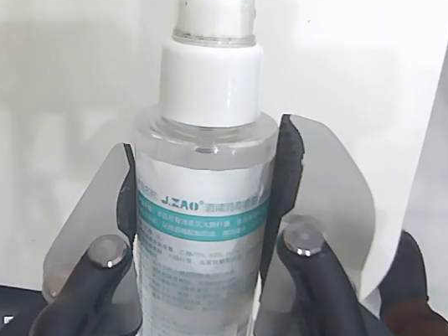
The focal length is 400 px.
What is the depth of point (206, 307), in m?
0.11
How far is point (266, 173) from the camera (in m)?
0.11
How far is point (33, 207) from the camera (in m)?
0.22
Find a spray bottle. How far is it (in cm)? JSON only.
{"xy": [207, 145], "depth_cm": 9.9}
